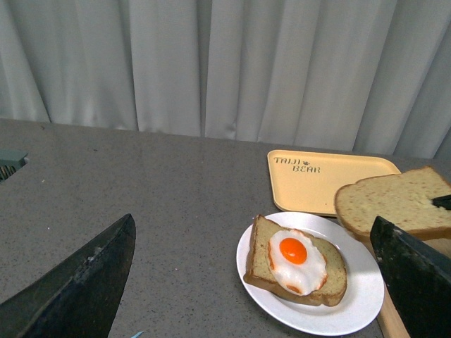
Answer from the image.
how to center the jaws on the plate at pixel (359, 306)? left or right, up or down, how much
Answer:
16.0 cm right; 25.5 cm down
How far in front of the end effector tip, along its axis, is the plate at pixel (359, 306)?
Answer:
14.1 cm
